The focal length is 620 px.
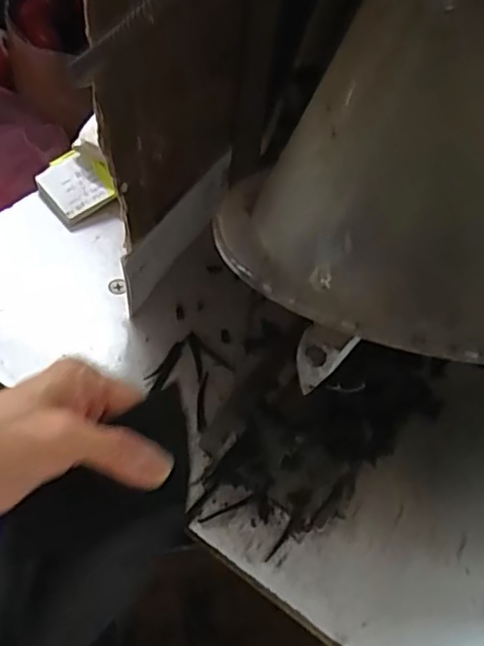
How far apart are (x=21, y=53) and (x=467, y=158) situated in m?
0.836

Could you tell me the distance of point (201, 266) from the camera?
488mm

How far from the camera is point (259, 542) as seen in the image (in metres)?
0.373

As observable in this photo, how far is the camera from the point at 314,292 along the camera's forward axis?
24.0 cm

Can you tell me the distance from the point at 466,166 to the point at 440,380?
0.243 meters

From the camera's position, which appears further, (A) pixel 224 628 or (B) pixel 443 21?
(A) pixel 224 628

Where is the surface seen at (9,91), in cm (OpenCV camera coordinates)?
(-37.2, -36.9, 96.1)

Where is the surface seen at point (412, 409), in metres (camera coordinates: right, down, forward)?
(0.118, 0.059, 0.438)

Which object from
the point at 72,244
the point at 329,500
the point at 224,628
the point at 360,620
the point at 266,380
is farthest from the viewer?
the point at 224,628

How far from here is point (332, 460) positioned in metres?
0.407

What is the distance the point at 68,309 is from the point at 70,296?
0.013 metres

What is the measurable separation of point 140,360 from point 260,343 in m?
0.088

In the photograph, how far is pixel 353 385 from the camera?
1.425 feet

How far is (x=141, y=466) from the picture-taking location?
12.60 inches

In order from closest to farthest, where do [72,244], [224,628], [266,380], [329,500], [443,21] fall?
[443,21]
[329,500]
[266,380]
[72,244]
[224,628]

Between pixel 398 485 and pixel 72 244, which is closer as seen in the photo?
pixel 398 485

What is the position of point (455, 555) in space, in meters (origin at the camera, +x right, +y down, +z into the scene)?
(0.126, 0.137, 0.383)

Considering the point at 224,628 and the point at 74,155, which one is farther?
the point at 224,628

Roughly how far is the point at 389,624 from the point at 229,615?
1.649ft

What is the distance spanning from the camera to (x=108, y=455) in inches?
12.34

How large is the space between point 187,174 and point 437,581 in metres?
0.311

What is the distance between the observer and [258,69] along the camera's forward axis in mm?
465

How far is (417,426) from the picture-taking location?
1.420 ft
